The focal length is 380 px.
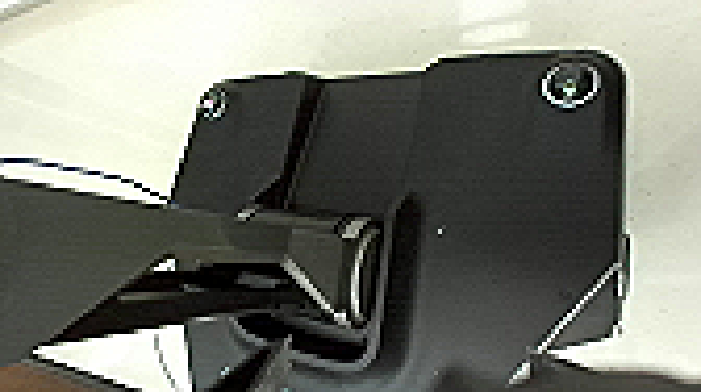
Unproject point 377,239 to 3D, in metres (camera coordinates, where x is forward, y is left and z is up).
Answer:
(0.406, -0.030, -0.048)

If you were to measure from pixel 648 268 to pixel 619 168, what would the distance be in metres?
0.29

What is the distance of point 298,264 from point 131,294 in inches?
4.66

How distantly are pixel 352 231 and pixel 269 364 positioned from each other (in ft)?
0.88

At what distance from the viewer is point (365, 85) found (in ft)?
1.95

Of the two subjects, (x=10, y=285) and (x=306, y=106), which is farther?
(x=306, y=106)

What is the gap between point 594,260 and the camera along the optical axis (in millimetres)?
366

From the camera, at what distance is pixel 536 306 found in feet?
1.23

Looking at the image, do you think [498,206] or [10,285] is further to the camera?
[498,206]

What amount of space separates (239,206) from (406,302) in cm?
29.1

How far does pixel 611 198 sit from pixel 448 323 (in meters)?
0.21

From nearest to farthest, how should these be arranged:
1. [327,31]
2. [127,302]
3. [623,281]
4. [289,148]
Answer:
[127,302] → [623,281] → [289,148] → [327,31]

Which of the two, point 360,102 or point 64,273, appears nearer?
point 64,273

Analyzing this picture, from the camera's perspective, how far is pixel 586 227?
0.38 m

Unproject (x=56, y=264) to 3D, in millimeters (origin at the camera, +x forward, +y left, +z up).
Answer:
(162, 127, -30)

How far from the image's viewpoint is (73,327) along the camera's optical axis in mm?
193

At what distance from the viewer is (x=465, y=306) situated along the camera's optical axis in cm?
39.5

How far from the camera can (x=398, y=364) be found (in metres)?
0.40

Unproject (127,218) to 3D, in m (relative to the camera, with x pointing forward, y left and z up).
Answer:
(0.191, 0.113, -0.012)

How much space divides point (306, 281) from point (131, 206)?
0.16 meters

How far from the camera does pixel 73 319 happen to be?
17.1 centimetres

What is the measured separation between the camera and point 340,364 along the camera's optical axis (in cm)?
39.6

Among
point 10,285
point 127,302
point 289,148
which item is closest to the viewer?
point 10,285
